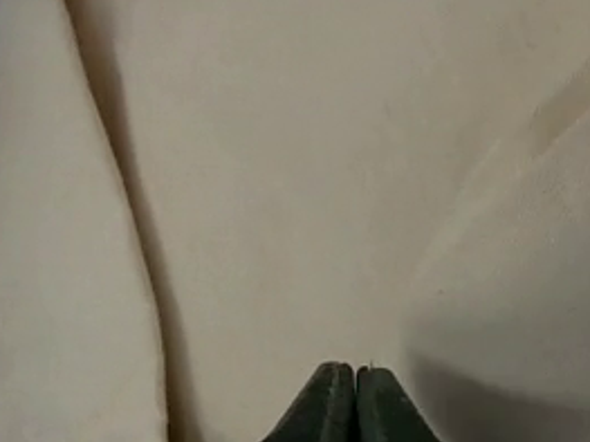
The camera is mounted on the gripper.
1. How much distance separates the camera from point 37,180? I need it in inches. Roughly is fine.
About 11 in.
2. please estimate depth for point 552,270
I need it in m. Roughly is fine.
About 0.15 m.
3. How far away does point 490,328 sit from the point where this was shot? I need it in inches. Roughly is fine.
About 6 in.
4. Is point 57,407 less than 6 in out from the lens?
Nope.
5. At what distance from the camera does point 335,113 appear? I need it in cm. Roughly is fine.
About 20 cm.
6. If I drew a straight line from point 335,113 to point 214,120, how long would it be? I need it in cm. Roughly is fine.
About 4 cm.
